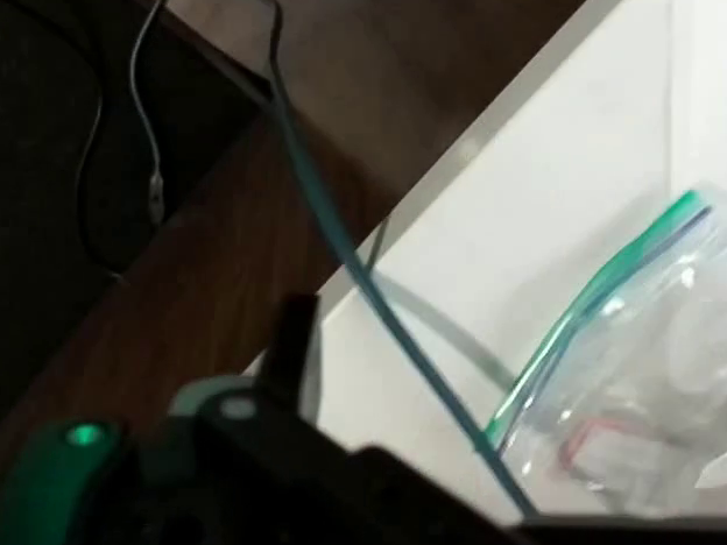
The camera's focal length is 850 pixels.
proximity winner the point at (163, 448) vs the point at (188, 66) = point at (163, 448)
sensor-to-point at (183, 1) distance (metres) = 1.19
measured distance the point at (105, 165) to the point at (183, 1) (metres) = 0.27
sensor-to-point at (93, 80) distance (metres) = 1.22
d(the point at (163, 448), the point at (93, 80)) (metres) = 1.20
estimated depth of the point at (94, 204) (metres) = 1.31
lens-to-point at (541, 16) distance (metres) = 1.20
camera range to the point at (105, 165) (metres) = 1.28
